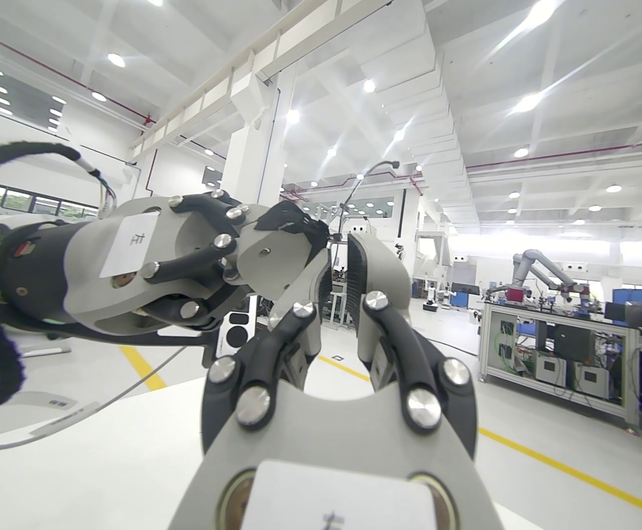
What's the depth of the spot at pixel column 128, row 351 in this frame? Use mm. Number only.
2026

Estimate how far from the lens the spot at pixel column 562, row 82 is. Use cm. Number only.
316.1

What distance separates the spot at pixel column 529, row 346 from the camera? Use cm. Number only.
269.6

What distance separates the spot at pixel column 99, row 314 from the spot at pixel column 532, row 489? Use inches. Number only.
83.6

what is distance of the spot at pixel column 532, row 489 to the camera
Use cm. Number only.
124.8

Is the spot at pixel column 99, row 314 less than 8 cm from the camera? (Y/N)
N

